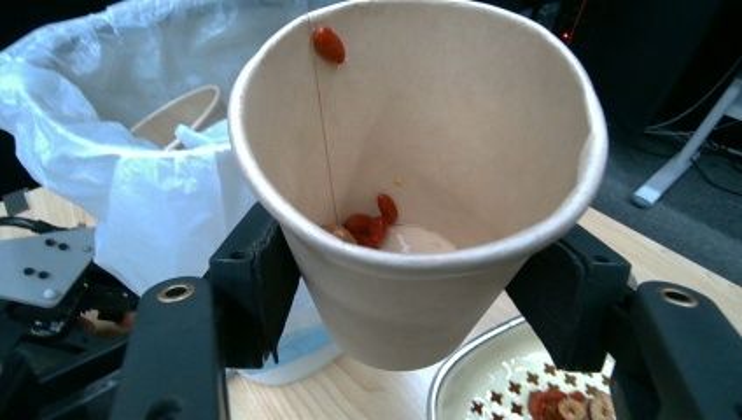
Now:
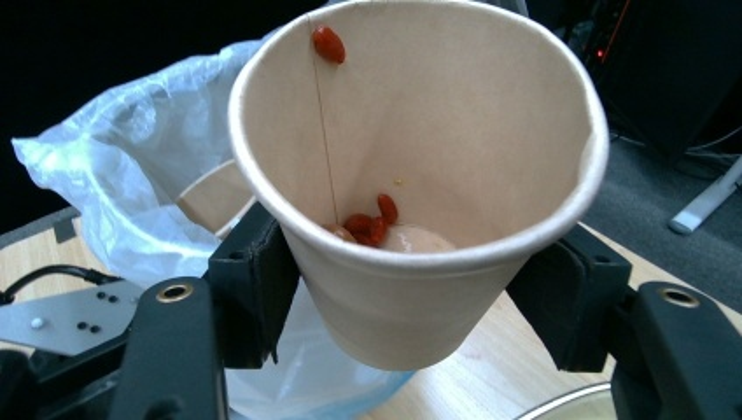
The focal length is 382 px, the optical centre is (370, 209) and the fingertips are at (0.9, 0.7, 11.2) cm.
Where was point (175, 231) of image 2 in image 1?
[114, 137]
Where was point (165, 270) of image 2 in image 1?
[104, 178]
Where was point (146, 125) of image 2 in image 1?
[90, 59]
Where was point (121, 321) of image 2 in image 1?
[74, 267]
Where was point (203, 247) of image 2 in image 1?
[144, 149]
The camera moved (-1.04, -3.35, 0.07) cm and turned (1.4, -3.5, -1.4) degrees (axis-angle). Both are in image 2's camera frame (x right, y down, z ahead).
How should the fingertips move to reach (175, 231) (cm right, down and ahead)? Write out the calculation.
In image 1: (114, 137)
Lens distortion: small
Corrected for the turn = (114, 137) rotated by (-1.4, 3.5, 1.4) degrees = (149, 143)
Parallax in y = 143 - 231 = -88 px
Pixels from centre = 143 - 209 = -66 px
Depth = (focal length · move down - pixels from centre · move ahead) / parallax = (382 · (-3.35) - (-66) · 0.07) / (-88) = (-1279.7 - (-4.62)) / (-88) = -1275.08 / (-88) = 14.5 cm
Right of the camera = (x - centre x) · depth / focal length = (175 - 370) · 14.5 / 382 = -7.4 cm
Down from the camera = (y - centre y) · depth / focal length = (231 - 209) · 14.5 / 382 = 0.8 cm
From the fingertips = (right, down, depth) - fingertips = (-7.4, 0.8, 14.5) - (0.9, 0.7, 11.2) = (-8.3, 0.1, 3.3) cm
Between the fingers? no
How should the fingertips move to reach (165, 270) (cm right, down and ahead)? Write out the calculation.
In image 1: (104, 178)
Lens distortion: small
Corrected for the turn = (104, 178) rotated by (-1.4, 3.5, 1.4) degrees = (138, 182)
Parallax in y = 182 - 270 = -88 px
Pixels from centre = 182 - 209 = -27 px
Depth = (focal length · move down - pixels from centre · move ahead) / parallax = (382 · (-3.35) - (-27) · 0.07) / (-88) = (-1279.7 - (-1.89)) / (-88) = -1277.81 / (-88) = 14.5 cm
Right of the camera = (x - centre x) · depth / focal length = (165 - 370) · 14.5 / 382 = -7.8 cm
Down from the camera = (y - centre y) · depth / focal length = (270 - 209) · 14.5 / 382 = 2.3 cm
From the fingertips = (right, down, depth) - fingertips = (-7.8, 2.3, 14.5) - (0.9, 0.7, 11.2) = (-8.7, 1.6, 3.3) cm
Between the fingers? no
